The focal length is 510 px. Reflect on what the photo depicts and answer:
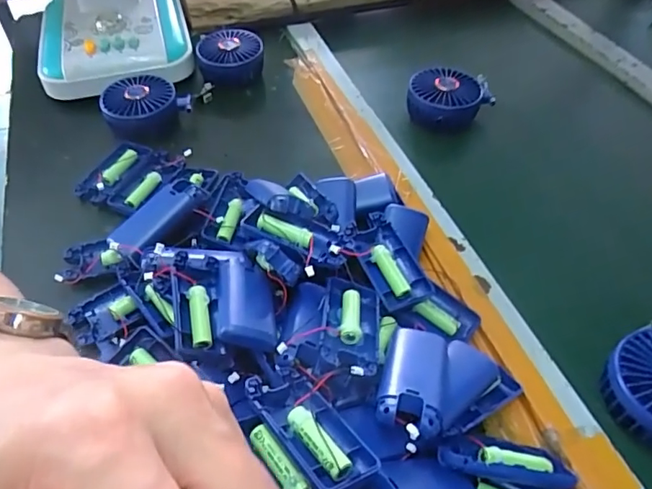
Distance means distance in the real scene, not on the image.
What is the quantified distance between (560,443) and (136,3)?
0.724 metres

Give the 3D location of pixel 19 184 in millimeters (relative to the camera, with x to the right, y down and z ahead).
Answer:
(-333, -65, 533)

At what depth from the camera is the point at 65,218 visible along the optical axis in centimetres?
52.2

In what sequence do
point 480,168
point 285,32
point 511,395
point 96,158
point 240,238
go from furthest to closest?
point 480,168
point 285,32
point 96,158
point 240,238
point 511,395

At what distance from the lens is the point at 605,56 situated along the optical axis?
2.400ft

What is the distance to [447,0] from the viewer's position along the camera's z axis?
31.63 inches

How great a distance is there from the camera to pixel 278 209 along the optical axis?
1.433 feet

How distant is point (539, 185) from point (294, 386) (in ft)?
2.189

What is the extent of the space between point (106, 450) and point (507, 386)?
0.366 m

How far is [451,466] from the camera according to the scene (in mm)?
349

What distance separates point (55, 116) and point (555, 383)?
0.616 meters

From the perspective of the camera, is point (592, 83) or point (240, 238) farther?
point (592, 83)

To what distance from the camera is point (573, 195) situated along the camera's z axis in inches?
34.25

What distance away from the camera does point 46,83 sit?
1.966ft

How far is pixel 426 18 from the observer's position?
2.640 feet

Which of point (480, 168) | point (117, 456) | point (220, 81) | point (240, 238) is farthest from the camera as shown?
point (480, 168)

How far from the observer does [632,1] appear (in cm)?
88.4

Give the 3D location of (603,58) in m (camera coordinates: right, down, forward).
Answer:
(0.380, -0.256, 0.729)

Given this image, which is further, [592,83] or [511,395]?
[592,83]

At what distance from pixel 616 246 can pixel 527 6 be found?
41.8 cm

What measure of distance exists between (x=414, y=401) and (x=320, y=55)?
1.730 feet

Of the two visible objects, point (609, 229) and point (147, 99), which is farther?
point (609, 229)

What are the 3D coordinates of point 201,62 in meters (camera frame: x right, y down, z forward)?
(-0.157, -0.229, 0.631)
